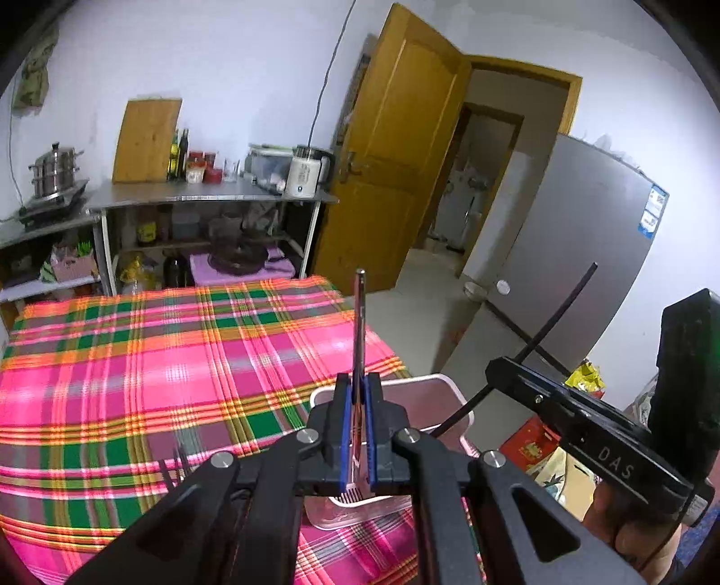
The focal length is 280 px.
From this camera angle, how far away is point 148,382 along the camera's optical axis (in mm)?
289

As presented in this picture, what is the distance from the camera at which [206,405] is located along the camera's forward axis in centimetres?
30.3

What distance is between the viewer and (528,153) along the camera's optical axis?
197.7cm

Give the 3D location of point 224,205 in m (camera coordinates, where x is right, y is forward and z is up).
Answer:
(-0.705, 1.299, 0.560)

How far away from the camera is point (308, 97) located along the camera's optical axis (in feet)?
4.067

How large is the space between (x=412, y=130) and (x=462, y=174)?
2.217 meters

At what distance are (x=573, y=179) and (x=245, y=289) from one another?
1.079 m

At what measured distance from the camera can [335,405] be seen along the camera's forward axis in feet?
0.313

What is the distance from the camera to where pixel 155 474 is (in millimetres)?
204

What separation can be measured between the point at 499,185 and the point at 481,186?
1.198m

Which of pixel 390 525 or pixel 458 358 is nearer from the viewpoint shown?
pixel 390 525

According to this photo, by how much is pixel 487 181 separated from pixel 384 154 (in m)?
2.488

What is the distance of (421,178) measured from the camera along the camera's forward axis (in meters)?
1.696

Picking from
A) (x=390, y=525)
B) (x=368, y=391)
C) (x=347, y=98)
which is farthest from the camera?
(x=347, y=98)

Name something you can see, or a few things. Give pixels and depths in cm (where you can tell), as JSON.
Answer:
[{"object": "slim metal utensil", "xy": [358, 355]}, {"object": "plaid-covered bench", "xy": [158, 360], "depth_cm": 32.4}]

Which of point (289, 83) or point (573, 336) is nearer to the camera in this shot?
point (573, 336)

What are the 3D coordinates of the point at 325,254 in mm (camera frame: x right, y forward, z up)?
(-180, 1601, 323)

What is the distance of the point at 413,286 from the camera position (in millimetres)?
2425
